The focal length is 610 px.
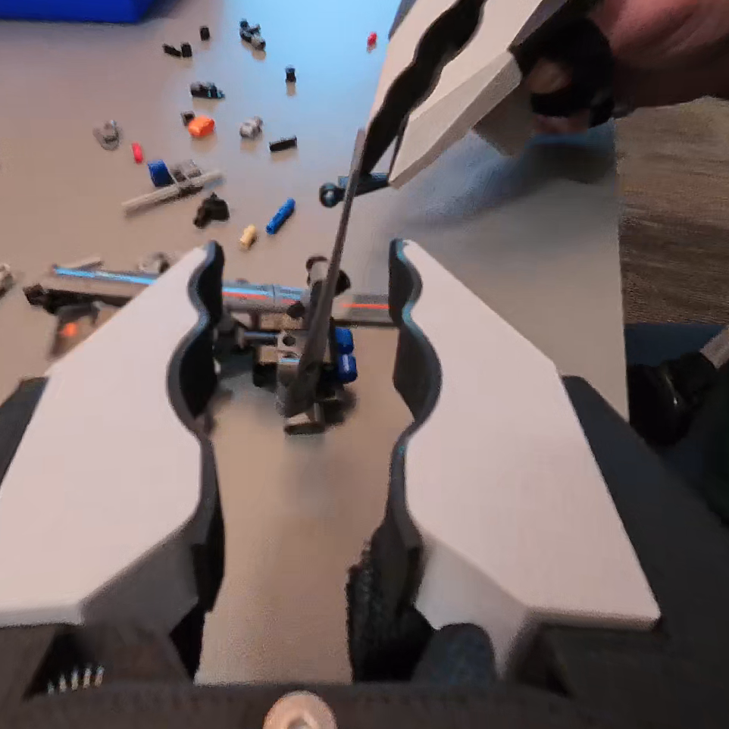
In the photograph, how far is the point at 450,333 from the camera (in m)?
0.104

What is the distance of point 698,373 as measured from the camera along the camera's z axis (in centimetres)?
23.9

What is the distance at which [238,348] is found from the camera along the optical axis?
241 millimetres

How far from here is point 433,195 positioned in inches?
12.31

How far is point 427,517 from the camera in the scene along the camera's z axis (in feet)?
0.244

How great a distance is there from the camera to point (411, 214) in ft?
0.995

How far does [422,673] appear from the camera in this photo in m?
0.062

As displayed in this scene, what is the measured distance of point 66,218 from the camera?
0.961 ft

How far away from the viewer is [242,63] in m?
0.397
